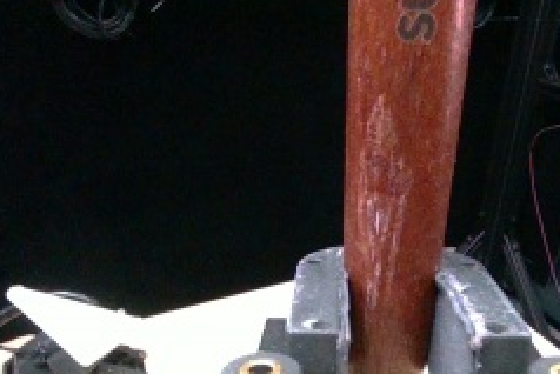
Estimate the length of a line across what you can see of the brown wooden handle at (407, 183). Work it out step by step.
Physical size ≈ 1.7 cm
Edge pixels: (346, 181), (450, 185)
Apparent size = √((450 - 346)² + (185 - 181)²) = 104 px
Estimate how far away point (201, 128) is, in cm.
105.7
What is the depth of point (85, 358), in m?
0.366
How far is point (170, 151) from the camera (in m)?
1.049
